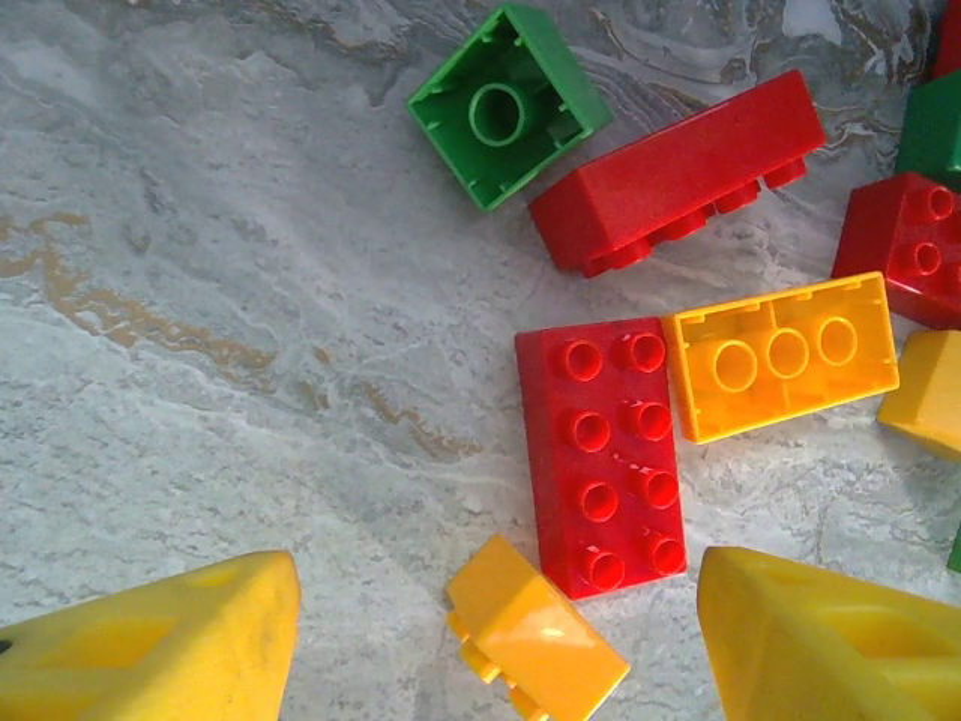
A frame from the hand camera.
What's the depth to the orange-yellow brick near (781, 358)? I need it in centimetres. Roughly 15.1 cm
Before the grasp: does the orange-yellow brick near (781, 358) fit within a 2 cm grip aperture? Nope
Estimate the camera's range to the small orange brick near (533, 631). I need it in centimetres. Roughly 12.0 cm
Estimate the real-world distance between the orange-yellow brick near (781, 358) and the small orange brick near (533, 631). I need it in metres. Roughly 0.092 m
